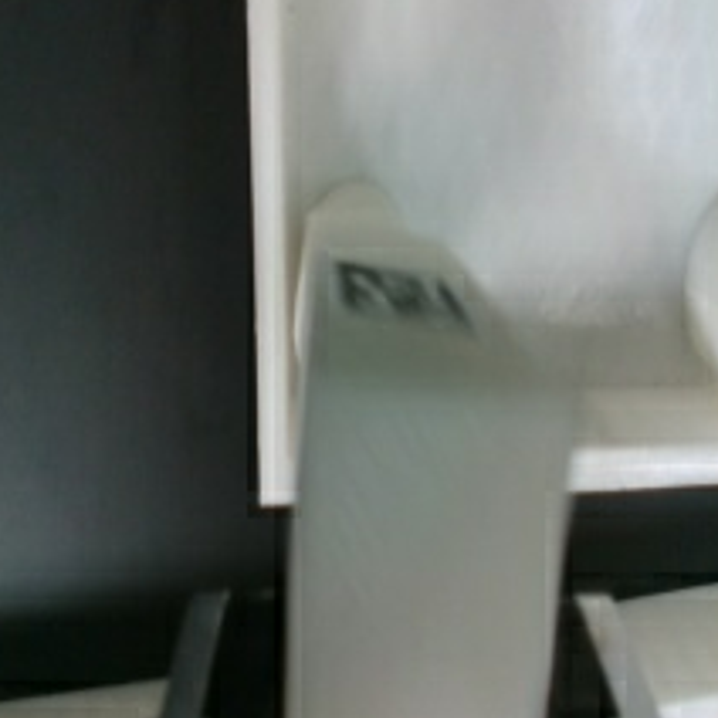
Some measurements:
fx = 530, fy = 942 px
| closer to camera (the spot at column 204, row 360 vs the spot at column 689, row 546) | spot at column 204, row 360 |
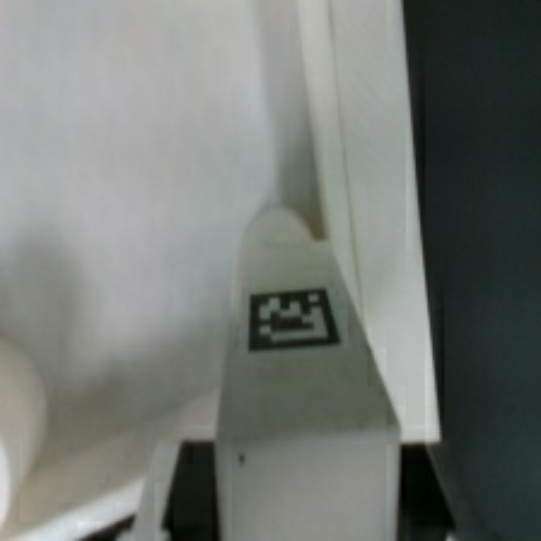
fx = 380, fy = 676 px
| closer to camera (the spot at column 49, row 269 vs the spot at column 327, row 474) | spot at column 327, row 474 |
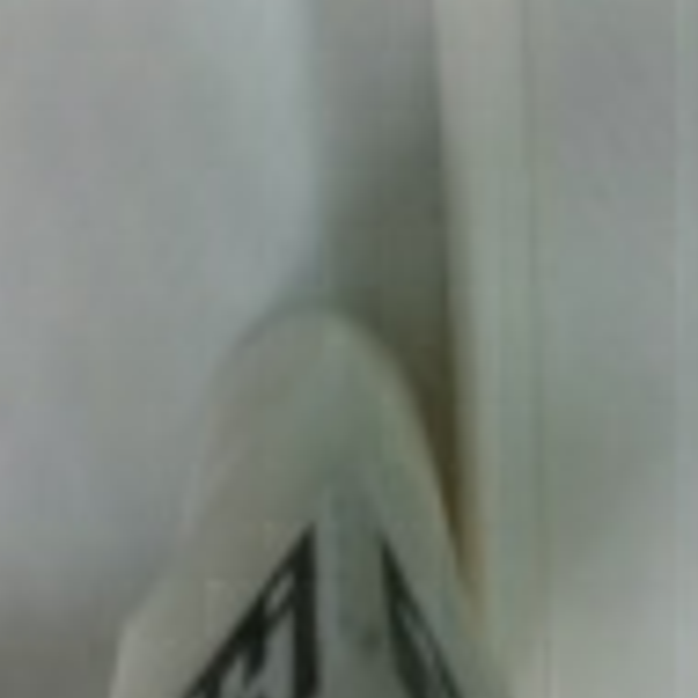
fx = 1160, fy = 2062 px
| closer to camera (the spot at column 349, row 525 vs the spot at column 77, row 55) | spot at column 349, row 525 |
